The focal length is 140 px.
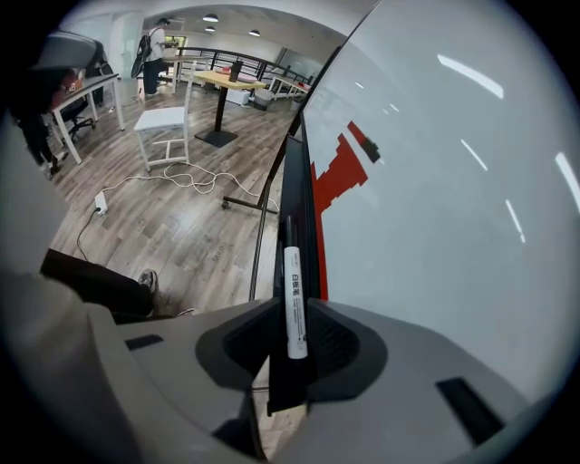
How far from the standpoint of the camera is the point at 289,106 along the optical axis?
2940mm

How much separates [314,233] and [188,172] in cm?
139.1

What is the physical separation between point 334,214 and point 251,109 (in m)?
3.146

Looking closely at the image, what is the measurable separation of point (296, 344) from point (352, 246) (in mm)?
98

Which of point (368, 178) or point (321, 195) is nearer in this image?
point (368, 178)

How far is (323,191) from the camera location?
0.576 feet

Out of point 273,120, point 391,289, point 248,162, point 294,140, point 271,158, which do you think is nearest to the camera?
point 391,289

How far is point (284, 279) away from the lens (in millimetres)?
124

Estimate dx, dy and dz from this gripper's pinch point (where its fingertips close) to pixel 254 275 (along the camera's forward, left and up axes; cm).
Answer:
(44.7, 15.8, -13.4)

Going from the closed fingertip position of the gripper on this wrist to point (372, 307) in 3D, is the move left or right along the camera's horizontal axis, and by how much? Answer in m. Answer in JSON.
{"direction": "right", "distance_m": 0.059}

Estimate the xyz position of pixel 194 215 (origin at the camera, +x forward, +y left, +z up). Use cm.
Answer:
(89.1, 74.0, 12.7)

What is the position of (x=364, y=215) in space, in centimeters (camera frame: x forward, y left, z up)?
(10.3, -5.9, 1.4)

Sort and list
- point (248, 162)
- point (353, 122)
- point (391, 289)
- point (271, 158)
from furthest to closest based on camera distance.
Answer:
point (271, 158) > point (248, 162) > point (353, 122) > point (391, 289)

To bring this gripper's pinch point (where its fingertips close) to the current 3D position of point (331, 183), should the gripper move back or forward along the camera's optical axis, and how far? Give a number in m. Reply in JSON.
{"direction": "forward", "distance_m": 0.056}

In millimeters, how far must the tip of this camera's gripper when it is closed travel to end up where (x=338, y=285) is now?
47

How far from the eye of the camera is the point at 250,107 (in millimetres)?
2067

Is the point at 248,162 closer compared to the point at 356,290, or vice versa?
the point at 356,290

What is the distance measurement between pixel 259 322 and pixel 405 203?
0.120 metres

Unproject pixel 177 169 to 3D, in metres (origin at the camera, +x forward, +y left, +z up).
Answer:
(0.961, 1.058, 0.569)

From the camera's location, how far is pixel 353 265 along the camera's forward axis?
0.332ft

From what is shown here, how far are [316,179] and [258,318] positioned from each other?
0.634ft

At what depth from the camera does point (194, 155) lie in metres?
1.100

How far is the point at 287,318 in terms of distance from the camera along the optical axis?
0.345 feet

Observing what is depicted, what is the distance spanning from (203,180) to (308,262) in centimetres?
129.9

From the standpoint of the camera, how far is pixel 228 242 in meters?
0.936

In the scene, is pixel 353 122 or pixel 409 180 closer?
pixel 409 180

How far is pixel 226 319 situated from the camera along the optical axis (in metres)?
0.065
